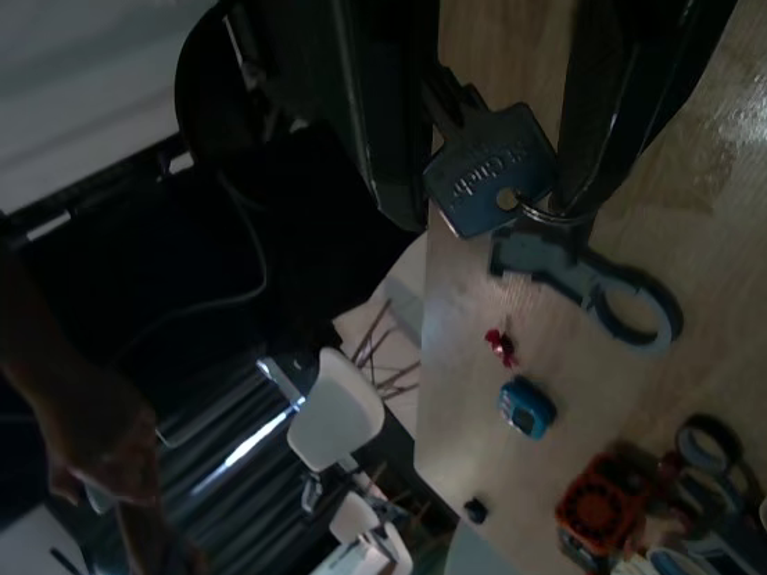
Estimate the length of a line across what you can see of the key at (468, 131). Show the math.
Physical span ~ 3.0 cm
Endpoints: (436, 74), (516, 217)
Span in pixels = sqrt((516 - 436)**2 + (217 - 74)**2) = 164 px
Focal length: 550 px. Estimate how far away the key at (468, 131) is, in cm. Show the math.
Distance from the camera = focal length * physical span / span in pixels = 550 * 3.0 / 164 = 10.1 cm
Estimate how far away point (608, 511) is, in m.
0.460
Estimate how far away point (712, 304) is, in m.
0.324
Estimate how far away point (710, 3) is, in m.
0.063
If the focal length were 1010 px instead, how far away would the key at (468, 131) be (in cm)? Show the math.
Distance from the camera = focal length * physical span / span in pixels = 1010 * 3.0 / 164 = 18.5 cm
